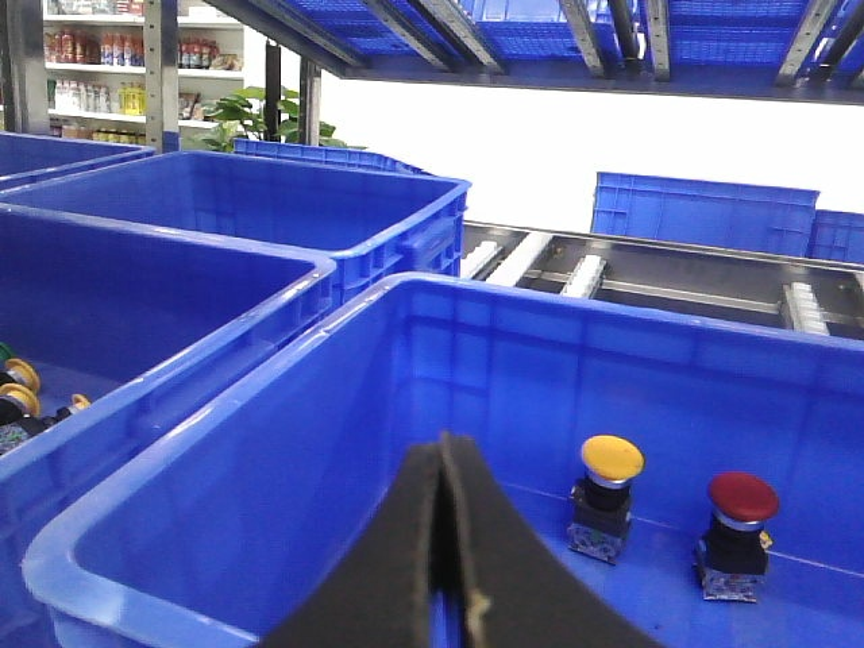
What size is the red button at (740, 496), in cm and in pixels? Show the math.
Real span ≈ 3.9 cm
Edge pixels: (710, 496), (778, 496)
Apparent span = 778 - 710 = 68 px
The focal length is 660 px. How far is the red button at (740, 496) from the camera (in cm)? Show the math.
Distance from the camera = focal length · real span / apparent span = 660 · 3.9 / 68 = 37.9 cm
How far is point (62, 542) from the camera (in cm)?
23.3
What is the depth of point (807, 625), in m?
0.402
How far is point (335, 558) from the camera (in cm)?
44.5
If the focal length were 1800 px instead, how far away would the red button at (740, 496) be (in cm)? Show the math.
Distance from the camera = focal length · real span / apparent span = 1800 · 3.9 / 68 = 103.2 cm
